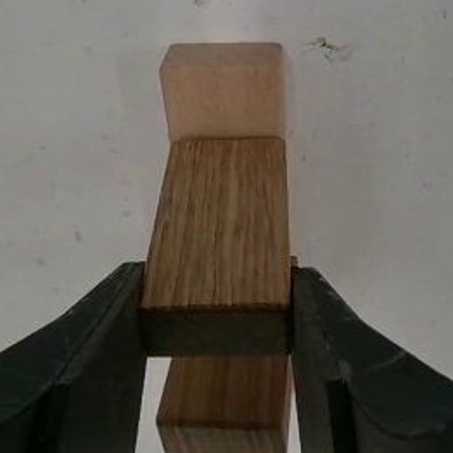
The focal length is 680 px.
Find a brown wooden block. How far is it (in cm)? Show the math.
Position in the image: (222, 222)
Opposite edges: (151, 247), (287, 247)
Size in the image = 287 − 151 = 136 px
Physical size ≈ 2.8 cm
Distance from the camera = focal length × physical size ÷ size in the image = 680 × 2.8 ÷ 136 = 14.0 cm
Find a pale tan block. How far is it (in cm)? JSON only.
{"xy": [225, 89], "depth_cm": 16.9}
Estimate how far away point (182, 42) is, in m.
0.177
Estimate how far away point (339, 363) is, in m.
0.089
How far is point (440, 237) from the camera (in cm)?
20.6
